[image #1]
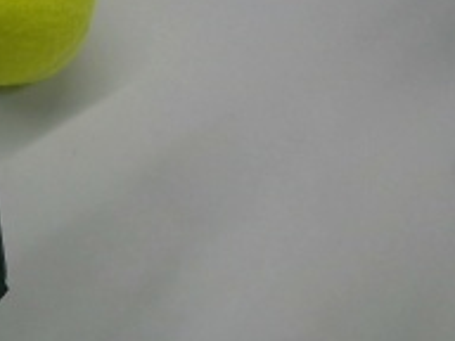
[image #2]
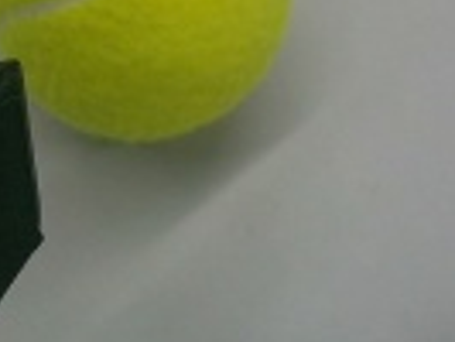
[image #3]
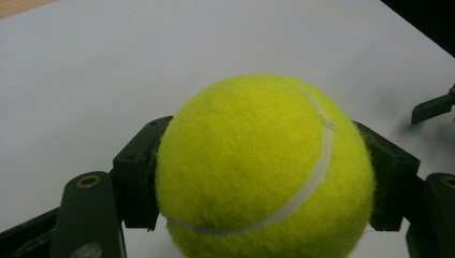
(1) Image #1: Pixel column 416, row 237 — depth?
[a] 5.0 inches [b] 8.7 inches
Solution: b
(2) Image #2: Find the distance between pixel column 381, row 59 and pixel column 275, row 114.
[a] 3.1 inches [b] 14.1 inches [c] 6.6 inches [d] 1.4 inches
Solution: d
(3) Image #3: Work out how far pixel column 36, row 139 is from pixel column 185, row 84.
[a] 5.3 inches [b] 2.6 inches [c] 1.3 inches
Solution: a
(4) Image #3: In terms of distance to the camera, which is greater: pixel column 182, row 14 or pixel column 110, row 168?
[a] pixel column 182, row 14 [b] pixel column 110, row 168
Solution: a
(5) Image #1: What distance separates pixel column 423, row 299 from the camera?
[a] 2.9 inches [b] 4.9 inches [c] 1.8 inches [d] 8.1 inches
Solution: d
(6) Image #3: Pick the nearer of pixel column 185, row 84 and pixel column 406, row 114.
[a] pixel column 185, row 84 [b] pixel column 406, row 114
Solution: a
